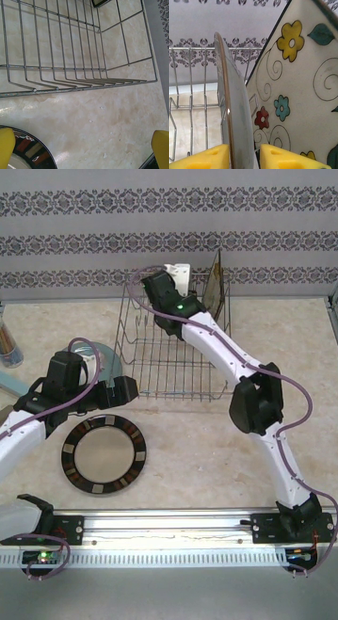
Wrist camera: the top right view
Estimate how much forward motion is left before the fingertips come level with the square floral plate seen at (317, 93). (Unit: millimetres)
78 mm
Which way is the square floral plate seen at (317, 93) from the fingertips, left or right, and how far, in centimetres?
Right 7.5 cm
